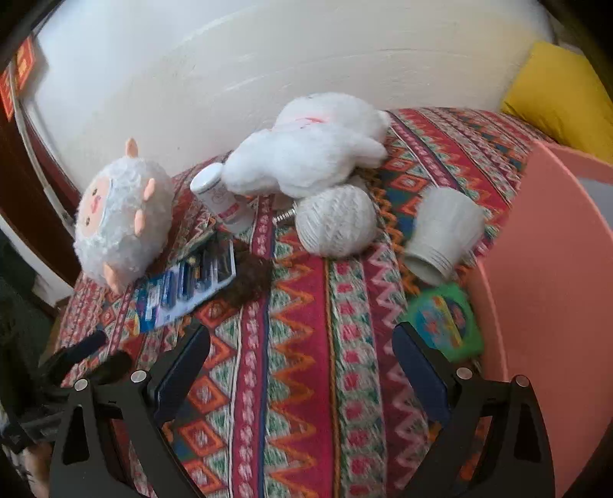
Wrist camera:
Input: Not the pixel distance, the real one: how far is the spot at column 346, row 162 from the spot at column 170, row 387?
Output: approx 20.0 centimeters
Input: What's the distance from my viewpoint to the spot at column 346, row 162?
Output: About 19.2 centimeters.
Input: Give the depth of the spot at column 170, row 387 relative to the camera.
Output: I'd estimate 6.6 centimeters.
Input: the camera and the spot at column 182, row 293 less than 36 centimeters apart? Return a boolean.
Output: true
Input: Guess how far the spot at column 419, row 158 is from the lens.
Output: 26.9 centimeters from the camera.
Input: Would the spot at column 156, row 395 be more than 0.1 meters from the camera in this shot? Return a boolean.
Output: false
